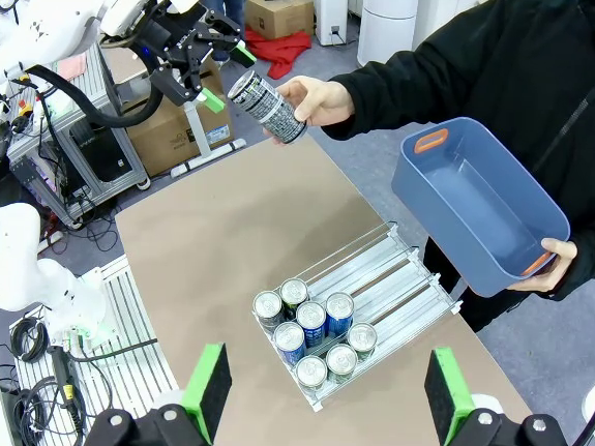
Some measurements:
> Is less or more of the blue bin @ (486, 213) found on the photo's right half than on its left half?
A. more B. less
A
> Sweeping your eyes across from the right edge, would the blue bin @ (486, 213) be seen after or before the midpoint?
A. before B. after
A
